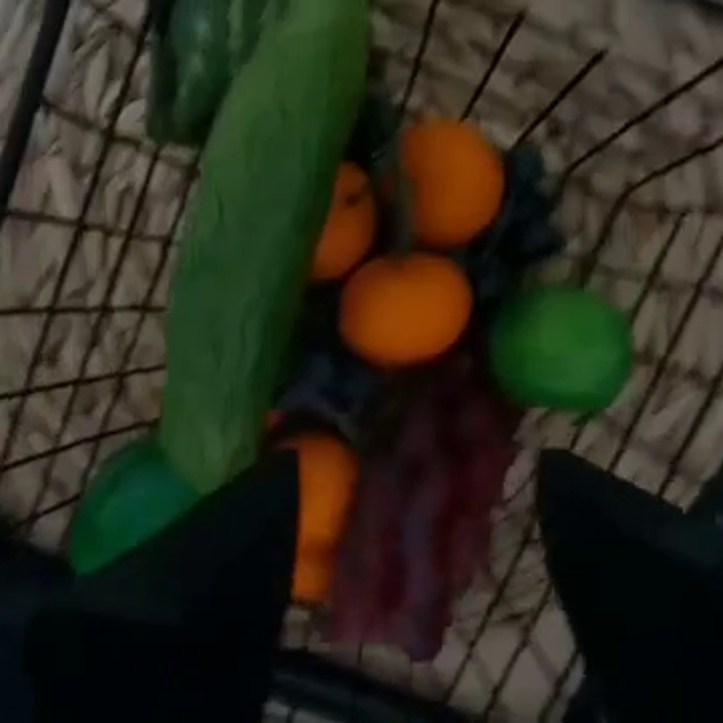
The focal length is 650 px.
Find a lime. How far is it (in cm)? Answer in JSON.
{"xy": [559, 346], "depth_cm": 22.6}
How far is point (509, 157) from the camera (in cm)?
27.6
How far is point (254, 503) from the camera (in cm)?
8.1
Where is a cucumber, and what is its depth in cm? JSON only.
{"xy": [256, 239], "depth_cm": 17.5}
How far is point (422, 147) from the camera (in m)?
0.220
